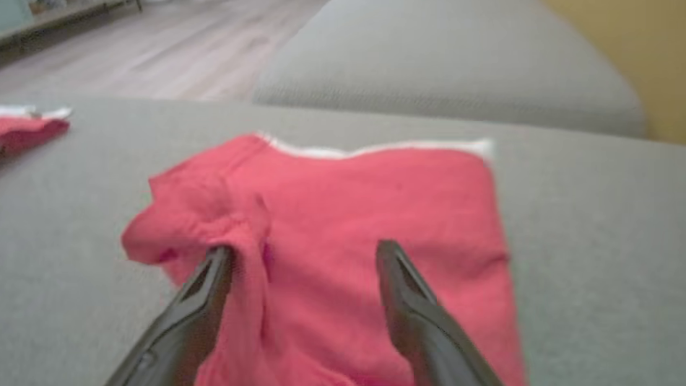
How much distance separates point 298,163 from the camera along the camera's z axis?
0.658 feet

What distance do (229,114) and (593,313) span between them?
31.8 centimetres

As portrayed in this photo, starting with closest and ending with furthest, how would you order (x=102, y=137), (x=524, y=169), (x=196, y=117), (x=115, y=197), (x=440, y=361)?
(x=440, y=361)
(x=115, y=197)
(x=524, y=169)
(x=102, y=137)
(x=196, y=117)

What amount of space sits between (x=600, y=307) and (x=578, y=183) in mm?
111

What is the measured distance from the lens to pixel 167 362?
0.064 metres

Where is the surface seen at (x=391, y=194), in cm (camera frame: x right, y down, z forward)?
(2.4, 0.1, 18.0)

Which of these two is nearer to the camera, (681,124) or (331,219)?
(331,219)

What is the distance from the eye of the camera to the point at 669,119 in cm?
49.6

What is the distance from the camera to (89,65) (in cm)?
165.0

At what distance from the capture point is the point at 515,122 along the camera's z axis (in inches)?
19.62

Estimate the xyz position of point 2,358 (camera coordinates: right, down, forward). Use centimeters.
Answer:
(-15.9, 7.7, 13.9)

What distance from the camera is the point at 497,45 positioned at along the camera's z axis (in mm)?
581

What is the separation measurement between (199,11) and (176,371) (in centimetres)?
294.2

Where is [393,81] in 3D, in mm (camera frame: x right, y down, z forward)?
(67, -151, 516)

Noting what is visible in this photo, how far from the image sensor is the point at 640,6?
604 mm

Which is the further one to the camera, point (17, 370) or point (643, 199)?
point (643, 199)

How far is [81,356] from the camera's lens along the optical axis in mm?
142

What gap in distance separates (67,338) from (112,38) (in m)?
2.450

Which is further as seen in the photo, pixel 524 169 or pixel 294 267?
pixel 524 169

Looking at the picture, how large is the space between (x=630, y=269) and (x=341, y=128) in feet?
0.717

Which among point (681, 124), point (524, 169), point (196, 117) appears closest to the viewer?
point (524, 169)

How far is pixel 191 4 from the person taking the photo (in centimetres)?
272.0

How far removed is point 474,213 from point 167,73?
66.80 inches
